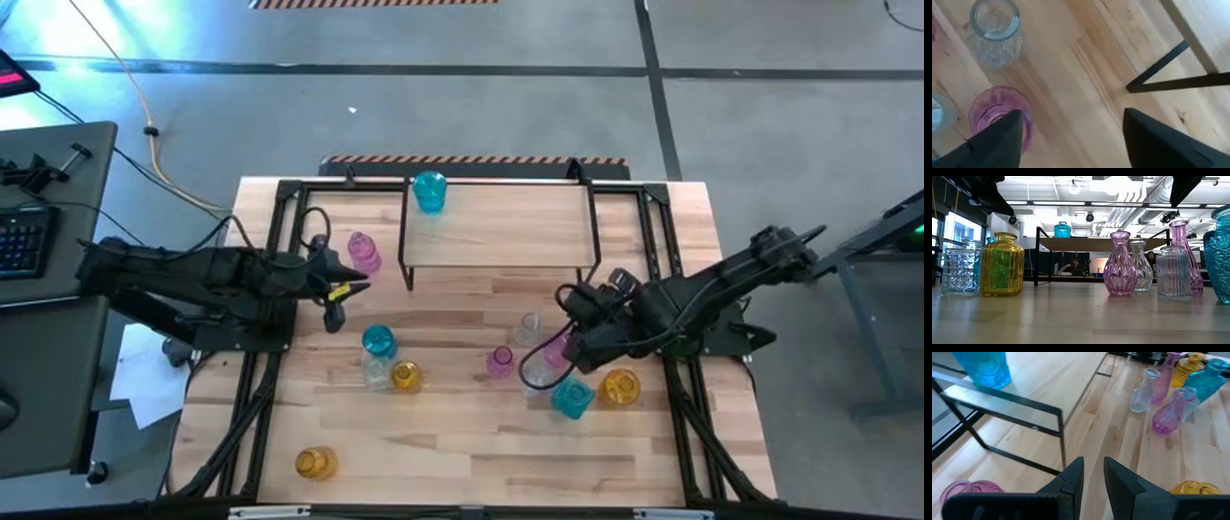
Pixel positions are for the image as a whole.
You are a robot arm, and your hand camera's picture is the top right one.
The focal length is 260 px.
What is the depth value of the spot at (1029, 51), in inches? 12 in
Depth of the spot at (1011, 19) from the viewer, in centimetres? 20 cm
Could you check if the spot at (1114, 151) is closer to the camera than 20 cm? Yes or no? No
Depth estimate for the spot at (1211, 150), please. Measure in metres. 0.08 m
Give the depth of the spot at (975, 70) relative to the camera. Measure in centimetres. 28 cm
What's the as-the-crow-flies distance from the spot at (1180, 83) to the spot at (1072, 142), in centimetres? 14 cm
